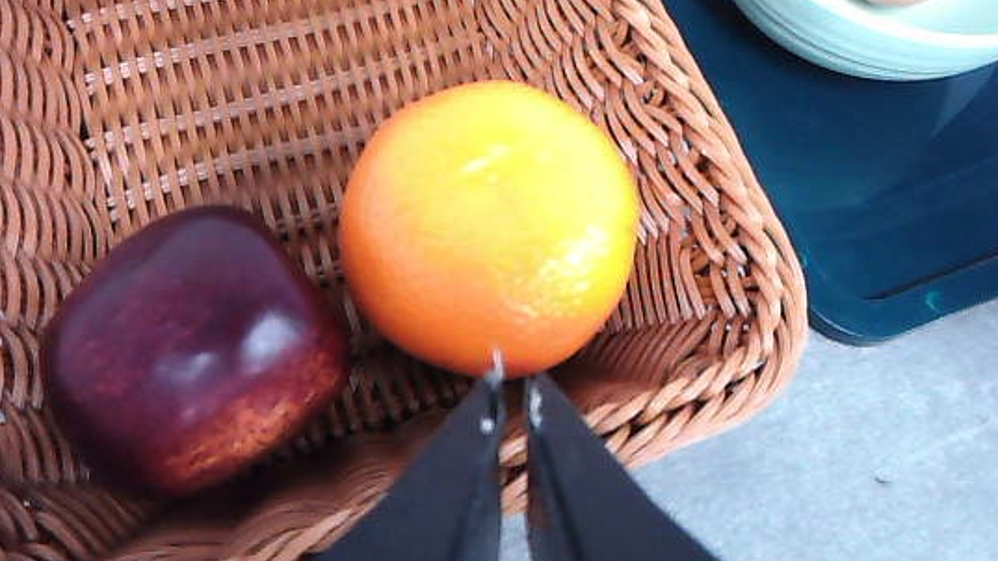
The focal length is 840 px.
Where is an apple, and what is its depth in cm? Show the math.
Pixel: (194, 350)
Endpoints: (107, 257), (265, 454)
Span in pixels = √((265 - 107)² + (454 - 257)²) = 253 px
True span ≈ 5.6 cm
Depth = focal length × true span / span in pixels = 840 × 5.6 / 253 = 18.6 cm
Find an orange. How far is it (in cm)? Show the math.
Pixel: (491, 205)
Endpoints: (357, 163), (620, 294)
Span in pixels = √((620 - 357)² + (294 - 163)²) = 294 px
True span ≈ 7.2 cm
Depth = focal length × true span / span in pixels = 840 × 7.2 / 294 = 20.6 cm
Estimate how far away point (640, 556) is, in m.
0.08
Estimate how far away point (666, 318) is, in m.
0.23
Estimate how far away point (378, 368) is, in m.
0.24
